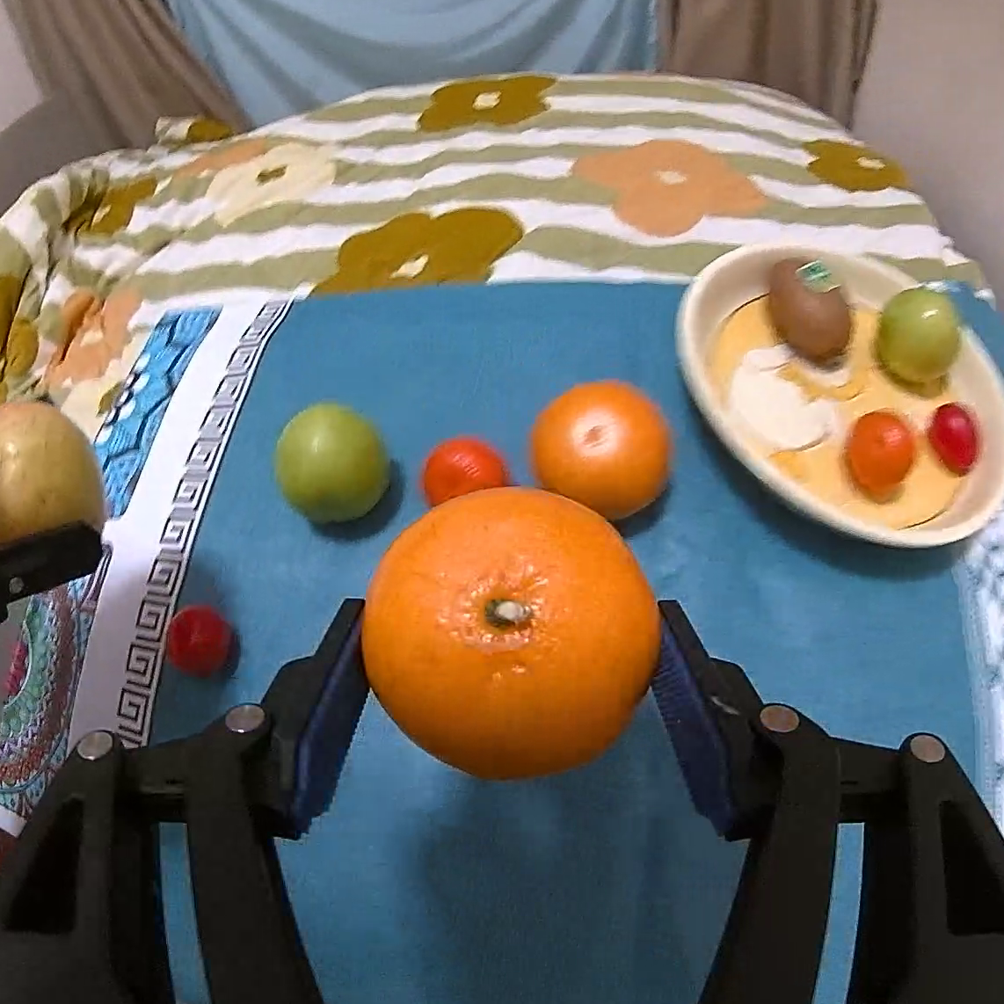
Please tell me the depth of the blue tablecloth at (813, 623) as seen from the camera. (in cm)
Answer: The distance from the camera to the blue tablecloth at (813, 623) is 19.6 cm.
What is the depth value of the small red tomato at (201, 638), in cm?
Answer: The estimated depth of the small red tomato at (201, 638) from the camera is 19.6 cm.
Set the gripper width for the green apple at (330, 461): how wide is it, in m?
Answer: The width of the green apple at (330, 461) is 0.054 m.
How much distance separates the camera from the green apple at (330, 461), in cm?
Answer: The camera is separated from the green apple at (330, 461) by 21.2 cm.
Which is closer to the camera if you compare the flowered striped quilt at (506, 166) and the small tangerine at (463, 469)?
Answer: From the camera's viewpoint, the closer of the flowered striped quilt at (506, 166) and the small tangerine at (463, 469) is the small tangerine.
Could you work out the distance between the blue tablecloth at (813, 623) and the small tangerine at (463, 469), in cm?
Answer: The vector from the blue tablecloth at (813, 623) to the small tangerine at (463, 469) has a length of 16.2 cm.
